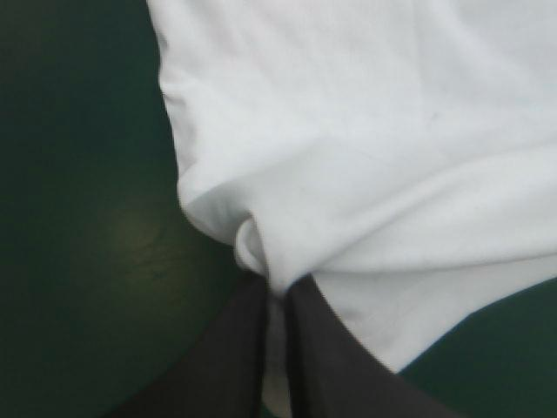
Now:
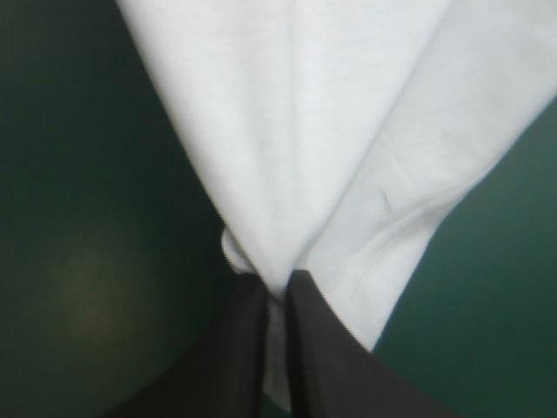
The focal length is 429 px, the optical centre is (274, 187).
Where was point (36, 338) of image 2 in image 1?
[73, 229]
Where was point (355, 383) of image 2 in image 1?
on the gripper
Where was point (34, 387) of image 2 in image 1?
[80, 267]
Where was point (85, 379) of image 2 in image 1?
[118, 256]
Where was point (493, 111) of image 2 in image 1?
out of view
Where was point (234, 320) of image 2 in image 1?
on the gripper
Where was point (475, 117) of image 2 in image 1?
out of view
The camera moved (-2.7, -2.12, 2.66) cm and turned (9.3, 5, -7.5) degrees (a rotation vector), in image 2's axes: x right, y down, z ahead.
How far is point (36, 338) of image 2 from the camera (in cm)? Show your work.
In image 1: (73, 229)
Lens distortion: small
Corrected for the turn = (73, 229) rotated by (-9.3, -5, 7.5) degrees = (11, 273)
Disparity in y = 273 - 338 = -65 px
Pixels from centre = 273 - 187 = 86 px
Depth = (focal length * move down - pixels from centre * move ahead) / disparity = (429 * (-2.12) - 86 * 2.66) / (-65) = (-909.48 - 228.76) / (-65) = -1138.24 / (-65) = 17.5 cm
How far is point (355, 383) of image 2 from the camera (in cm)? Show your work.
In image 1: it moves with the camera, so can't triangulate
Depth by eye: about 6.7 cm
